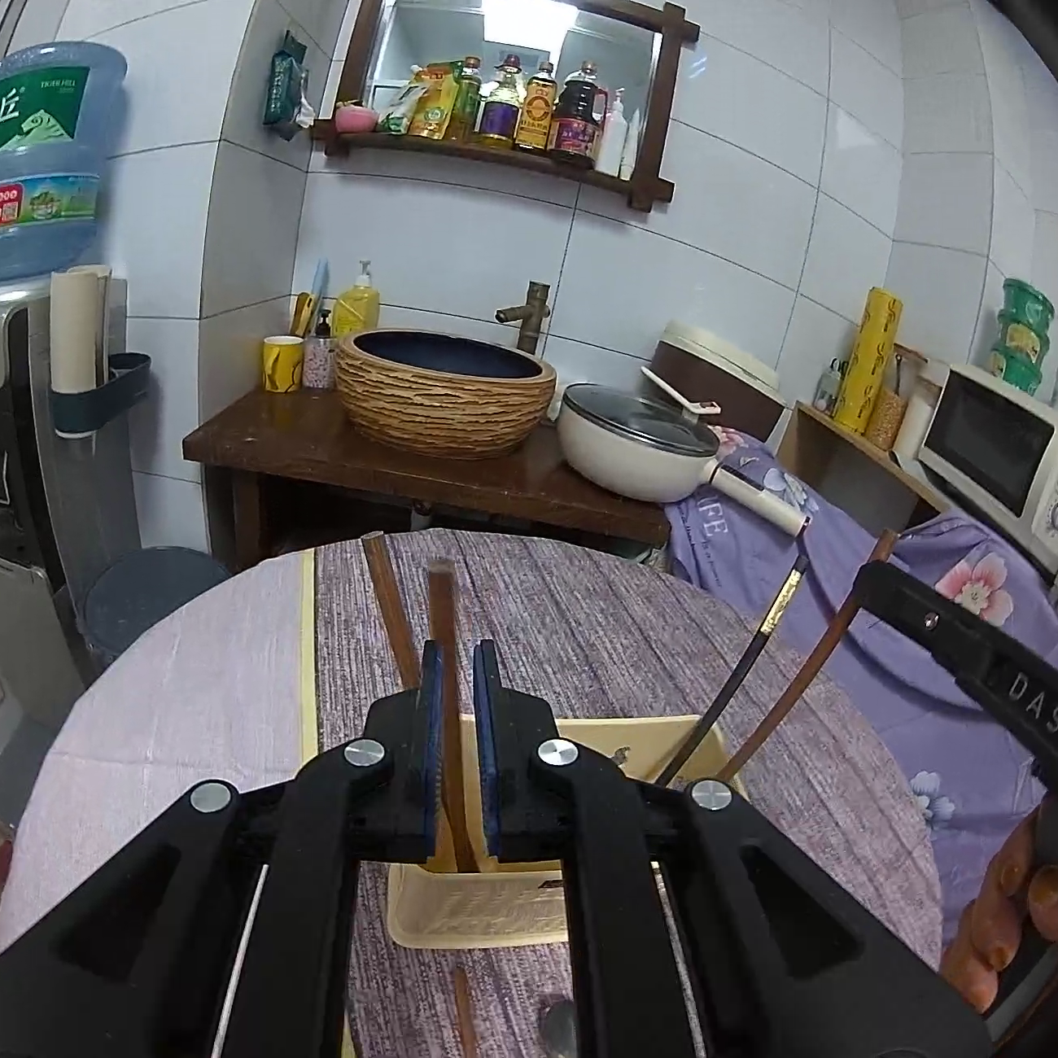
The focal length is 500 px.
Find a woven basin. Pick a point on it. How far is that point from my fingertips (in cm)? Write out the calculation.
Where the fingertips would meet: at (454, 657), depth ≈ 13.1 cm
Woven basin: at (416, 391), depth ≈ 70.7 cm
Forward = object depth - fingertip depth = 70.7 - 13.1 = 57.6 cm
Right of the fingertips ≈ -5.6 cm
Down from the fingertips ≈ -23.2 cm
Straight-line distance = √(forward² + right² + down²) = √(57.6² + (-5.6)² + (-23.2)²) = 62.3 cm
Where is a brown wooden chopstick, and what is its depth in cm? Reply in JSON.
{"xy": [886, 541], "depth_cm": 13.6}
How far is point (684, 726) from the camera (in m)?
0.206
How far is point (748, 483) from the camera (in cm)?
70.5
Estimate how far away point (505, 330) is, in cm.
106.5
